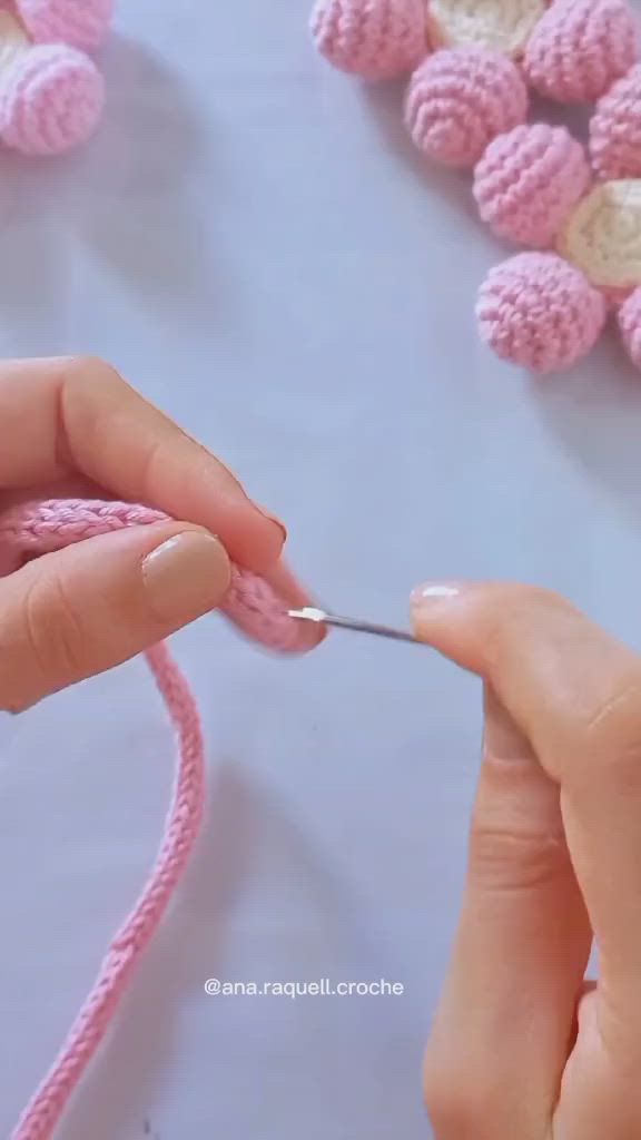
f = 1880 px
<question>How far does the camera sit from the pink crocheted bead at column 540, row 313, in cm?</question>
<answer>34.0 cm</answer>
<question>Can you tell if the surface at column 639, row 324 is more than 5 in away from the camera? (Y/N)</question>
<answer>Y</answer>
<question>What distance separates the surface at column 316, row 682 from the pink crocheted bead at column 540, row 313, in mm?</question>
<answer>78 mm</answer>
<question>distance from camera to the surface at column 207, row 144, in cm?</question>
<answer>36.5 cm</answer>
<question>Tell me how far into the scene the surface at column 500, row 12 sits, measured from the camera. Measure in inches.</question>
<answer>14.1 in</answer>
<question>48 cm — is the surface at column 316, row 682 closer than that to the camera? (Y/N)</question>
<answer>Y</answer>
